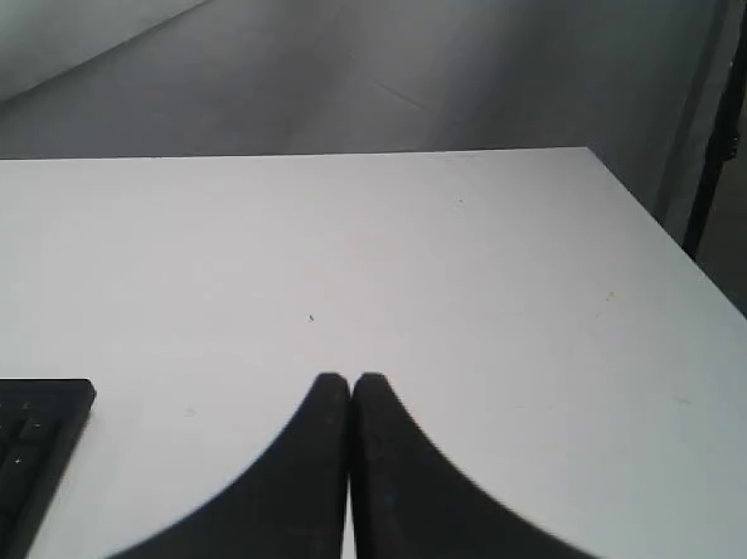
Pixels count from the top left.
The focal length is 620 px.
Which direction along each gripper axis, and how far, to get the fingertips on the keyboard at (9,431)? Left: 16.3 cm, then down: 10.4 cm, then forward: 16.2 cm
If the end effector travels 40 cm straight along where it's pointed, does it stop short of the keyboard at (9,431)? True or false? False
